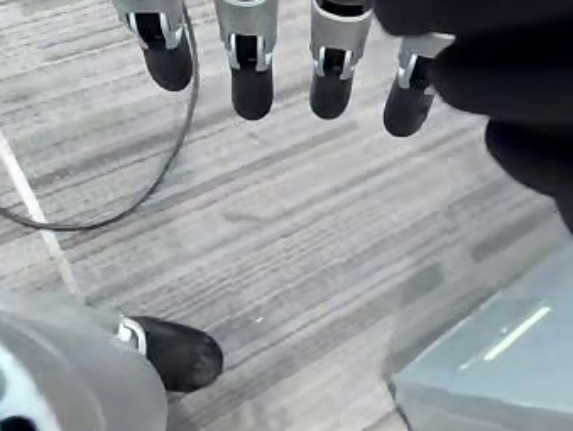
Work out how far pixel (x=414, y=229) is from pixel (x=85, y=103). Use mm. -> Approx. 416 mm
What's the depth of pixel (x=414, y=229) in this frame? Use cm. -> Approx. 65.1 cm
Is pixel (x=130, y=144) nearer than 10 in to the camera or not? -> No
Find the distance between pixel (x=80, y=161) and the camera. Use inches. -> Approx. 22.7 in
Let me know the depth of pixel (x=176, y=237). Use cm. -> Approx. 58.5 cm
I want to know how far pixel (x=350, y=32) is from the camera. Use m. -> Approx. 0.150 m
